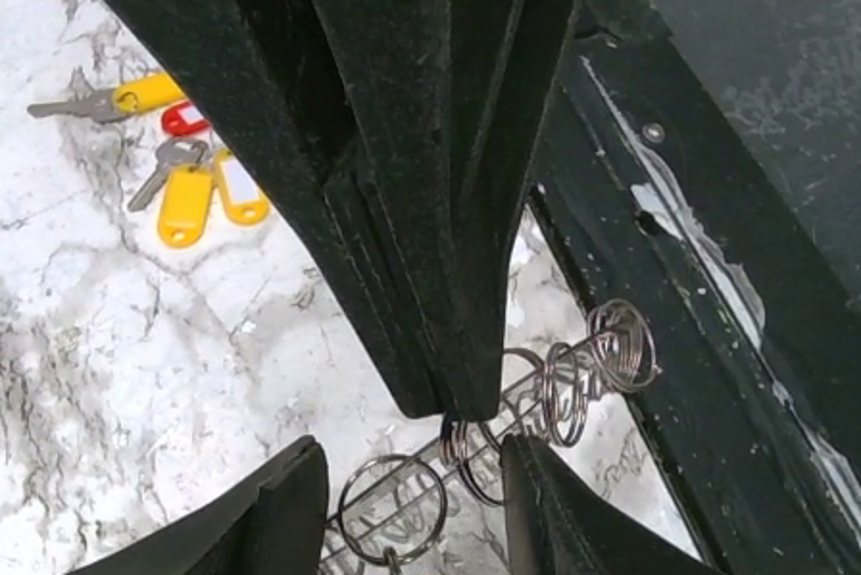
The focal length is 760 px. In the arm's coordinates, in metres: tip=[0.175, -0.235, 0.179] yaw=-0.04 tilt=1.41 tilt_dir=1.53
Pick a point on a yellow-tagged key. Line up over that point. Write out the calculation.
Yellow-tagged key: at (189, 187)
Spot straight below the gripper: (414, 454)
Error right in the image ≈ -0.120 m
Error up in the image ≈ 0.209 m
Image right, in the arm's axes = (cos(yaw), sin(yaw)) = (cos(-0.04), sin(-0.04)) = (0.999, -0.040)
Image up, in the arm's axes = (-sin(yaw), cos(yaw)) = (0.040, 0.999)
Move = error right × image right + error up × image up = -0.120 × (0.999, -0.040) + 0.209 × (0.040, 0.999) = (-0.112, 0.214) m
Goal = tip + move = (0.175, -0.235) + (-0.112, 0.214) = (0.063, -0.021) m
Distance to move = √((-0.112)² + 0.214²) = 0.242 m
Already lined up (within 0.02 m)? 0.242 ≥ 0.02, so no
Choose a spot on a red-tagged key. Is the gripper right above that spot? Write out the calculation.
Red-tagged key: at (177, 120)
Spot straight below the gripper: (414, 454)
Error right in the image ≈ -0.134 m
Error up in the image ≈ 0.255 m
Image right, in the arm's axes = (cos(yaw), sin(yaw)) = (cos(-0.04), sin(-0.04)) = (0.999, -0.040)
Image up, in the arm's axes = (-sin(yaw), cos(yaw)) = (0.040, 0.999)
Move = error right × image right + error up × image up = -0.134 × (0.999, -0.040) + 0.255 × (0.040, 0.999) = (-0.124, 0.260) m
Goal = tip + move = (0.175, -0.235) + (-0.124, 0.260) = (0.051, 0.025) m
Distance to move = √((-0.124)² + 0.260²) = 0.288 m
Lined up (within 0.02 m)? 0.288 ≥ 0.02, so no
